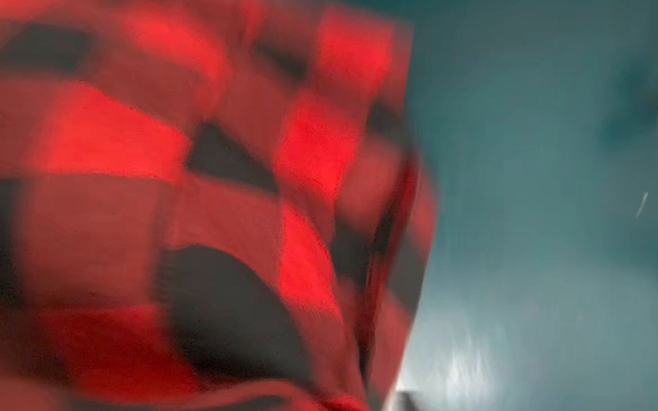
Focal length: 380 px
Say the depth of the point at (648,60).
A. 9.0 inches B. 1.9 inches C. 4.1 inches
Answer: A
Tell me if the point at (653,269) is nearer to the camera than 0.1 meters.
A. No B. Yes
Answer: A
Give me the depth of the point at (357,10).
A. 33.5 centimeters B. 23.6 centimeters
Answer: B
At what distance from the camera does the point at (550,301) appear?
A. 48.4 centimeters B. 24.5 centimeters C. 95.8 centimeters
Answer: B
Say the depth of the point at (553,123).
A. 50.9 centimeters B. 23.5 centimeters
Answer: B
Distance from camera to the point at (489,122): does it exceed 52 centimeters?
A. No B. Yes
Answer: A
